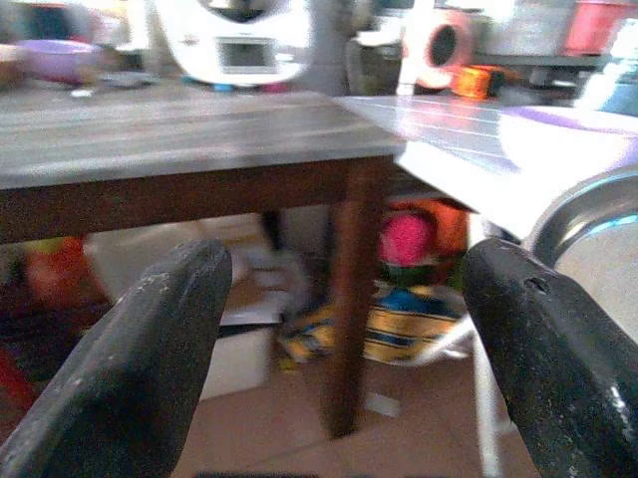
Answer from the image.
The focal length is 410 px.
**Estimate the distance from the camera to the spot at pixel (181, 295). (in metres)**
0.072 meters

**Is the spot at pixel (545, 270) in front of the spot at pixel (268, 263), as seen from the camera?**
yep

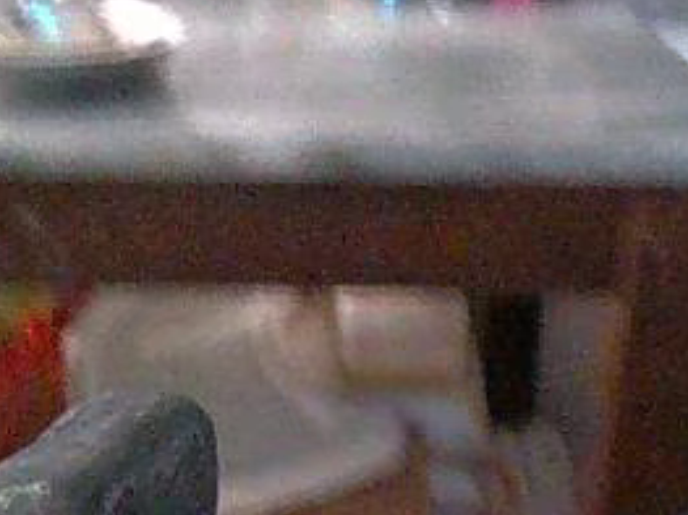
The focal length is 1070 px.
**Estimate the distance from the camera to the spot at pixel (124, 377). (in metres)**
1.141 meters

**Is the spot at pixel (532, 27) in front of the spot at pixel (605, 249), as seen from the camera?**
nope

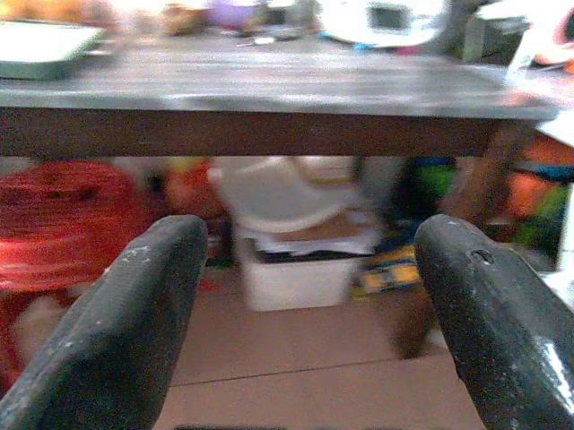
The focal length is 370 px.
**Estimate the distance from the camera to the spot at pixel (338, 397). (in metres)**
0.884 meters

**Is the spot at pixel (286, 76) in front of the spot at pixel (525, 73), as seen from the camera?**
yep

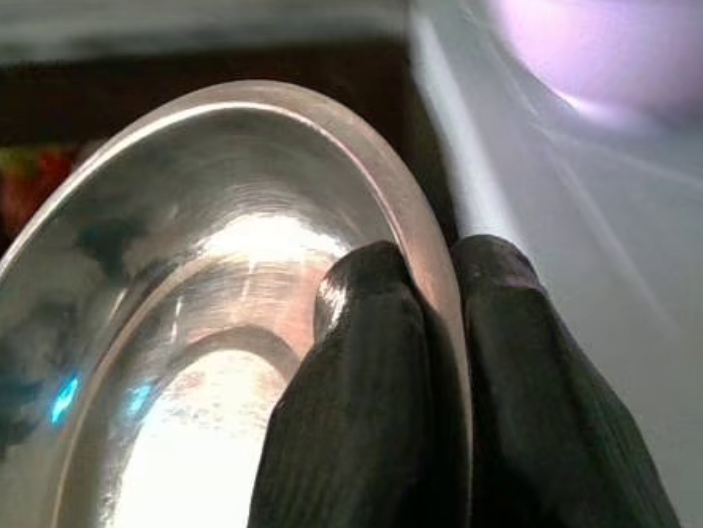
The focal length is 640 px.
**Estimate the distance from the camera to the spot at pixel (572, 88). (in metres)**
0.257 meters

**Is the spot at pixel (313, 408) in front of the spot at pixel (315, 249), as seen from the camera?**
yep

